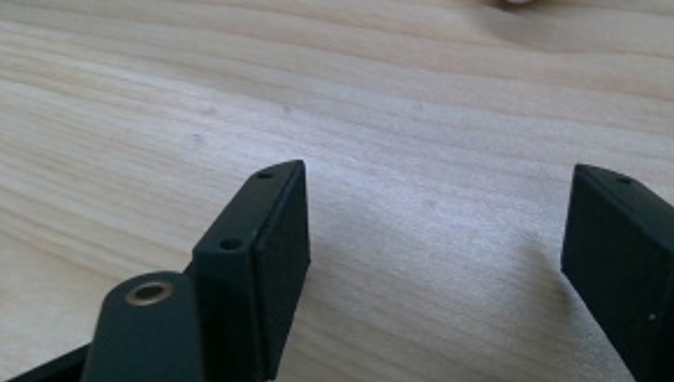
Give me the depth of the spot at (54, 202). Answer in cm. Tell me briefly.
The spot at (54, 202) lies at roughly 12.4 cm from the camera.
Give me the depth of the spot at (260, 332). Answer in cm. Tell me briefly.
The spot at (260, 332) lies at roughly 7.2 cm from the camera.
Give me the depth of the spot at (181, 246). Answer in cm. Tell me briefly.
The spot at (181, 246) lies at roughly 11.7 cm from the camera.
